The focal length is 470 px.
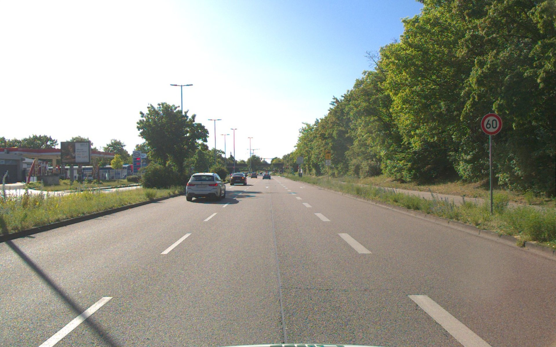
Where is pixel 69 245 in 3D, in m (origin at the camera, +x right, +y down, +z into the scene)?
(-4.39, 1.48, 9.61)

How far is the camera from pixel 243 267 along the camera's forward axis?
25.1 feet

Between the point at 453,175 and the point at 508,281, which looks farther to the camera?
the point at 453,175

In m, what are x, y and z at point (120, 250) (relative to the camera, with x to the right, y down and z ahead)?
(-3.17, 1.50, 9.17)

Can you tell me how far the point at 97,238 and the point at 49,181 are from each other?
6384 cm

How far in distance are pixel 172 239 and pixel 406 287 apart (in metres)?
5.96

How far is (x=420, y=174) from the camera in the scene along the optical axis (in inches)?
1278

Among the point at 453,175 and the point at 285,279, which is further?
the point at 453,175

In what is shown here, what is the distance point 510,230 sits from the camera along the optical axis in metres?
10.7

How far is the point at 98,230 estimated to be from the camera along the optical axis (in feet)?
40.2

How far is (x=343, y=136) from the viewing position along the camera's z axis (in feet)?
212

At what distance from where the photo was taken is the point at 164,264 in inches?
307

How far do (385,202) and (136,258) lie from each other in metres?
15.4

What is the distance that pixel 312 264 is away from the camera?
793cm

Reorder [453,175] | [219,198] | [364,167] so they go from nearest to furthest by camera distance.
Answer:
1. [219,198]
2. [453,175]
3. [364,167]

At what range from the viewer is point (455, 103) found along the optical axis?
19.8 metres

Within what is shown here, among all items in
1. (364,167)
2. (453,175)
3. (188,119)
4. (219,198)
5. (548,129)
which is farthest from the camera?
(364,167)

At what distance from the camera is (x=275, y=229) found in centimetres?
1301

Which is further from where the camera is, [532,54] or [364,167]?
[364,167]

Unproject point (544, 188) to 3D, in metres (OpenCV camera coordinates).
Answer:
(9.71, 0.63, 17.31)

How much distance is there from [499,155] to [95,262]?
19501mm

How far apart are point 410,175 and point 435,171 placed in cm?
188

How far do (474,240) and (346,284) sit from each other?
5.38 metres
